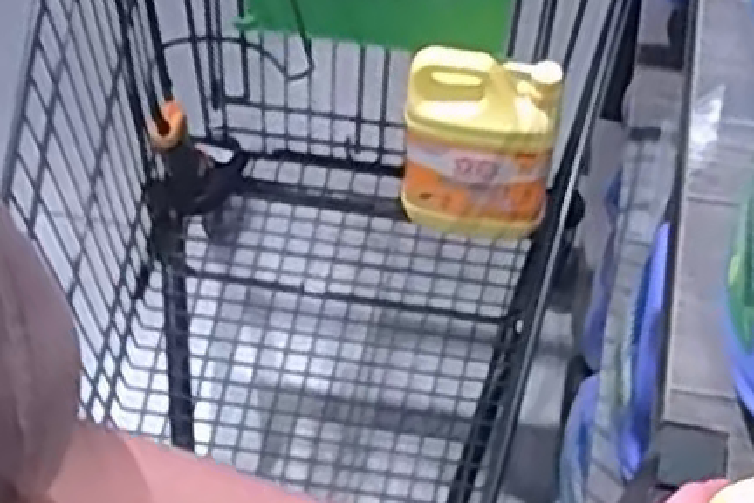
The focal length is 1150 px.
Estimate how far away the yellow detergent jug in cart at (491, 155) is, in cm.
112.1
